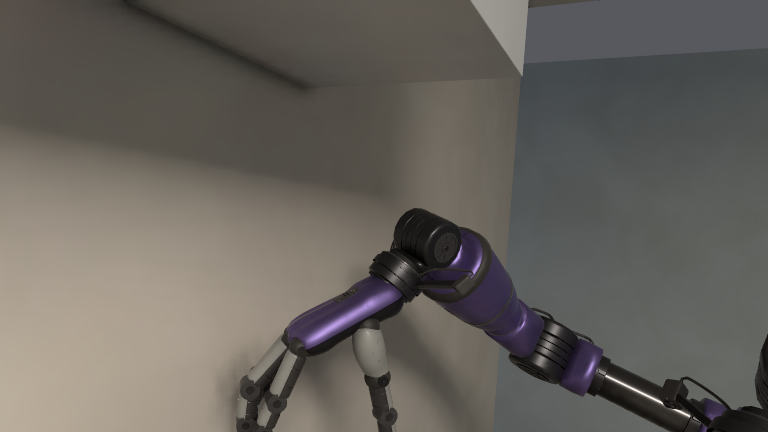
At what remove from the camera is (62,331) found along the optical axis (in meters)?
0.552

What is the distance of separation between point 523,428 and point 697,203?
165.0 centimetres

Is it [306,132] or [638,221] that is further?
[638,221]

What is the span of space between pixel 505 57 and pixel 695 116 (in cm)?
267.0

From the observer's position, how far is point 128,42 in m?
0.598

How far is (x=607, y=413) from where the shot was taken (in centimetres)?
294.0

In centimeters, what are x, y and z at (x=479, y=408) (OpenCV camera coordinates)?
(40.4, 81.5, 217.3)

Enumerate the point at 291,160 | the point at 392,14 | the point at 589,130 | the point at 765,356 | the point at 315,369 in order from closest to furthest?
1. the point at 765,356
2. the point at 392,14
3. the point at 291,160
4. the point at 315,369
5. the point at 589,130

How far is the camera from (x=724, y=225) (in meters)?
2.736

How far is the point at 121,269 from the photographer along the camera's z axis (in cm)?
61.0

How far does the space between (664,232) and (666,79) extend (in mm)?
862

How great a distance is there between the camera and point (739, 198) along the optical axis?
271.3 cm

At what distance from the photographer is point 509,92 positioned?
226.9cm

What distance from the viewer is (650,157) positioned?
9.537ft

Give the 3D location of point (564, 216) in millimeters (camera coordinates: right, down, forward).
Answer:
(1089, 3, 3095)

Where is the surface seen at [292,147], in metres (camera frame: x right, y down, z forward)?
(-0.159, -0.119, 0.892)

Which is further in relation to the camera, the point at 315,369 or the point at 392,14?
the point at 315,369

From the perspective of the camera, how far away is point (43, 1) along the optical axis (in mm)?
512

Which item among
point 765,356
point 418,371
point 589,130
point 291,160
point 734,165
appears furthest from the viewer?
point 589,130

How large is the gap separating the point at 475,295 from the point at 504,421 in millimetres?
2678

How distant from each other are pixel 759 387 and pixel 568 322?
278.9 centimetres

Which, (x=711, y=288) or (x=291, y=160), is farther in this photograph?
(x=711, y=288)

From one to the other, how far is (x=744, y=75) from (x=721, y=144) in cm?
37.8
